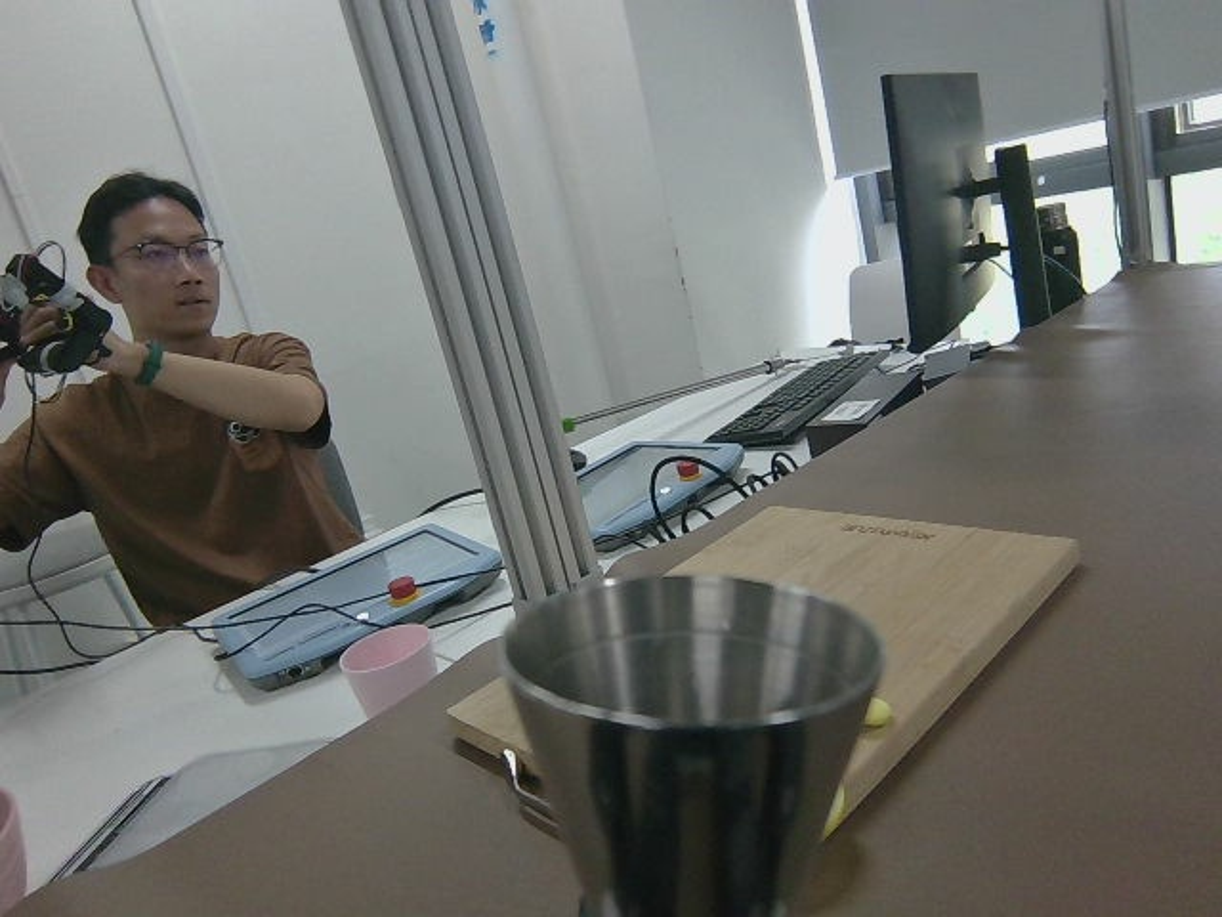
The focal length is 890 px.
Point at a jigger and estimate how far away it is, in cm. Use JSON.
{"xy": [663, 753], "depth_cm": 21.5}
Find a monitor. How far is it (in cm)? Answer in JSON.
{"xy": [944, 182], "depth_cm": 112.4}
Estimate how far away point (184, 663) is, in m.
1.016
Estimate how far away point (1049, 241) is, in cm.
138.4
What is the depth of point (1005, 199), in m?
1.194
